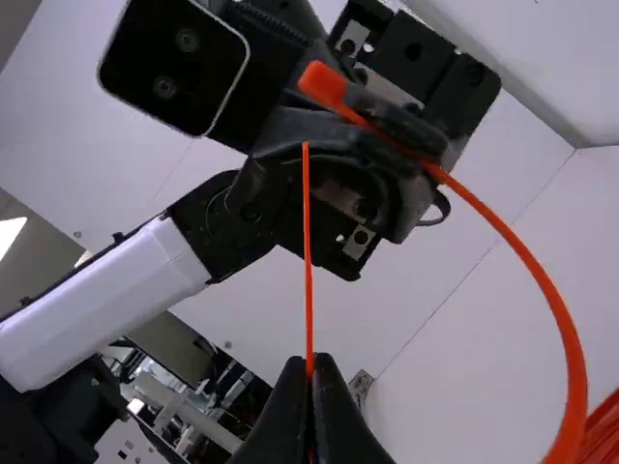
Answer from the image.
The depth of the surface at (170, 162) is 75.3cm.
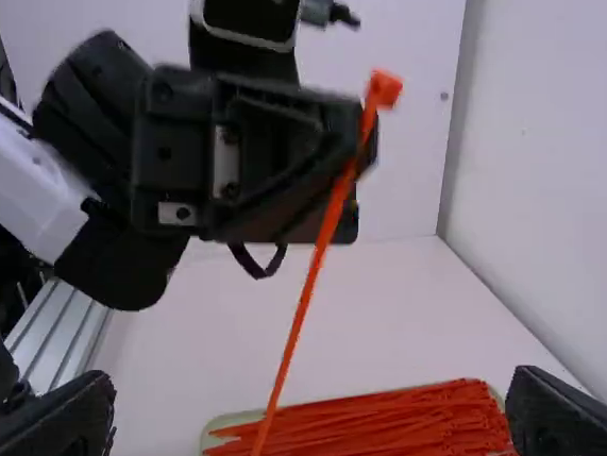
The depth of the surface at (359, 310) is 69.3cm.
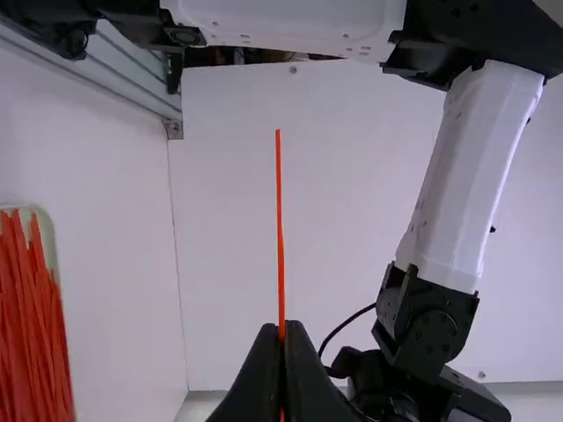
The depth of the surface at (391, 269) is 31.2cm.
